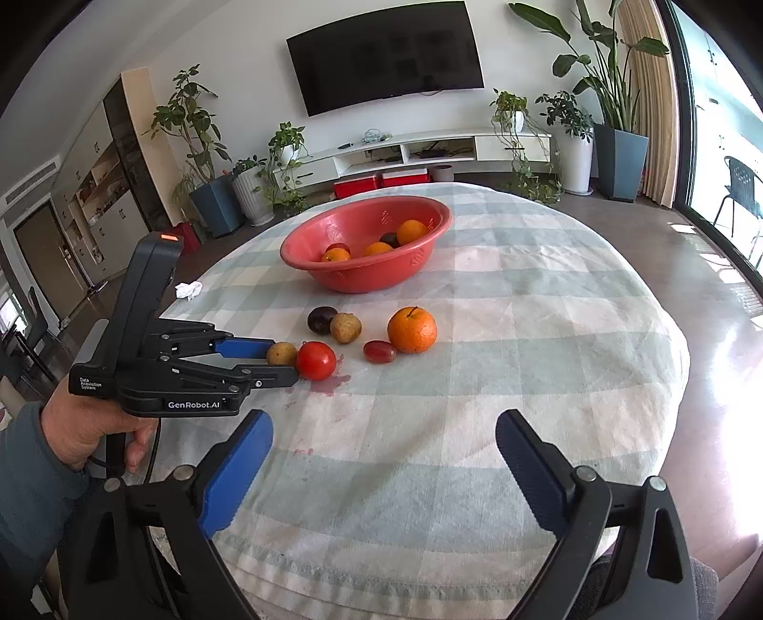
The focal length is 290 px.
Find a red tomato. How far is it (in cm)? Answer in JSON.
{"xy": [316, 360], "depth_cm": 22.0}
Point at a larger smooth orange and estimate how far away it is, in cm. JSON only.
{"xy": [411, 328], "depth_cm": 22.0}
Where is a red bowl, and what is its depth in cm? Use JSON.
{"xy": [358, 222], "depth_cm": 38.8}
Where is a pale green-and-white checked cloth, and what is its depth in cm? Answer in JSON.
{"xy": [385, 504], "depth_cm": 14.8}
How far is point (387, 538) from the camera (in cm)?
13.2
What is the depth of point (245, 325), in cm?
31.6
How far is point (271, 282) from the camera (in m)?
0.376
